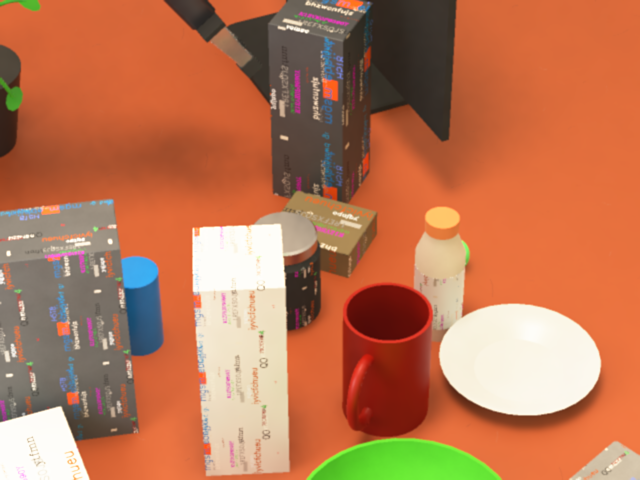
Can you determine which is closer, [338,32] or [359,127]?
[338,32]

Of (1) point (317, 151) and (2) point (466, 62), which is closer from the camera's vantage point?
(1) point (317, 151)

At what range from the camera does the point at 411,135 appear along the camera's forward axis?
1789mm

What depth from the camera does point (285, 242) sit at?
1.507 m

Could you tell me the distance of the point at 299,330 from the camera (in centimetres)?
155.8

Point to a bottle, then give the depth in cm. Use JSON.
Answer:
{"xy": [441, 268], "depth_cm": 148.9}

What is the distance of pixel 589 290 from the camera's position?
159.8cm

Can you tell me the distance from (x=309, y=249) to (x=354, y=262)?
0.120 meters

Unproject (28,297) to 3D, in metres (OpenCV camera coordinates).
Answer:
(-0.230, 0.045, 1.341)

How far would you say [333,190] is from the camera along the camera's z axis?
65.95 inches

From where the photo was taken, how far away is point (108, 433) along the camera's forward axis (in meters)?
1.452

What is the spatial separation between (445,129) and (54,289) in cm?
46.5

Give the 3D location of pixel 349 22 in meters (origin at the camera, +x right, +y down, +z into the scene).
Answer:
(0.028, -0.203, 1.583)

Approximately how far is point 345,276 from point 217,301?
1.093 feet

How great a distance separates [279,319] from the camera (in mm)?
1311

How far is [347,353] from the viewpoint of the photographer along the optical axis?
1.419 m

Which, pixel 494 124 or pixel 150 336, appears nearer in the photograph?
pixel 150 336

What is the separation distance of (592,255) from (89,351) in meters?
0.522

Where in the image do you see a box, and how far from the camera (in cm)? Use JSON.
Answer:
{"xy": [320, 97], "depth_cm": 161.0}
